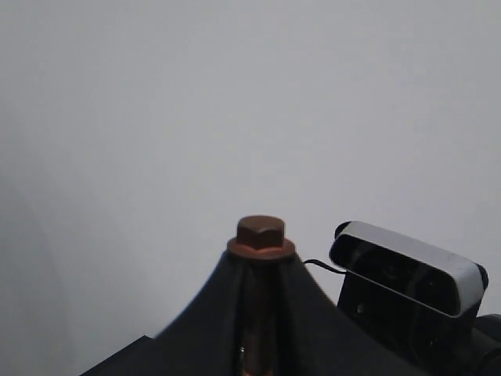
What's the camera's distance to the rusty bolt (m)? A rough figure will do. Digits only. 0.11
